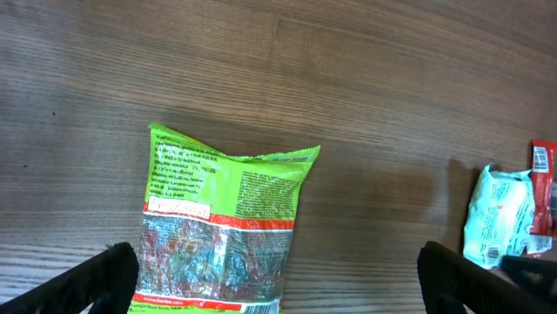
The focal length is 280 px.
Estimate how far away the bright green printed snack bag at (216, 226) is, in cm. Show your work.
True size ≈ 12.7 cm
Opposite edges: (142, 218), (292, 235)
Size in the image = √((292 − 142)² + (235 − 218)²) = 151 px
Depth = focal length × true size ÷ size in the image = 280 × 12.7 ÷ 151 = 23.5 cm
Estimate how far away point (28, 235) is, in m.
0.218
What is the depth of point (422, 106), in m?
0.312
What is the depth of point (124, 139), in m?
0.233
